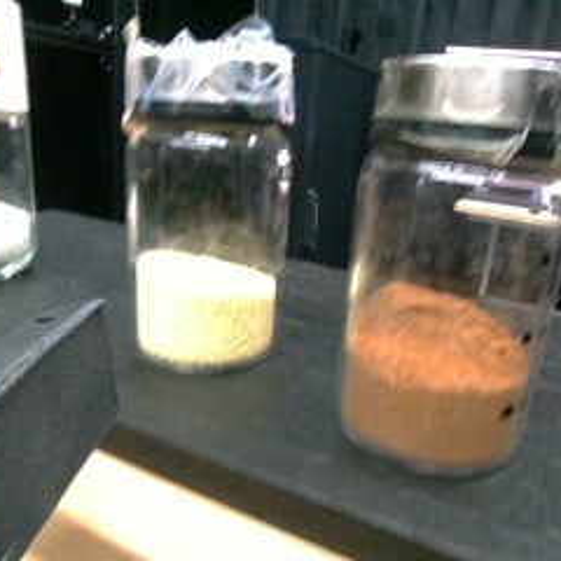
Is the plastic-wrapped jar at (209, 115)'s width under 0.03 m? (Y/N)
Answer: N
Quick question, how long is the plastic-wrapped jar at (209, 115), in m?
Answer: 0.107 m
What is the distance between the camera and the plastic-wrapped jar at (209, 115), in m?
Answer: 0.157 m
